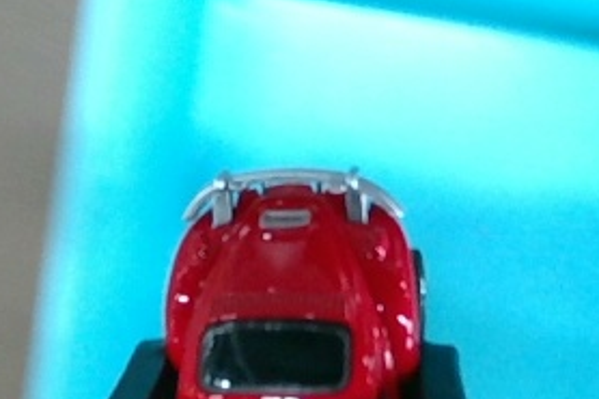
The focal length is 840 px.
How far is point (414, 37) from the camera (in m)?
0.299
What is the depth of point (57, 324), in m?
0.209
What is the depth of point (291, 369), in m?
0.130
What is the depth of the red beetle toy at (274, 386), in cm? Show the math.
True span ≈ 3.9 cm
Edge pixels: (179, 386), (412, 386)
Span in the image = 412 - 179 = 233 px
Distance = focal length × true span / span in the image = 840 × 3.9 / 233 = 14.1 cm
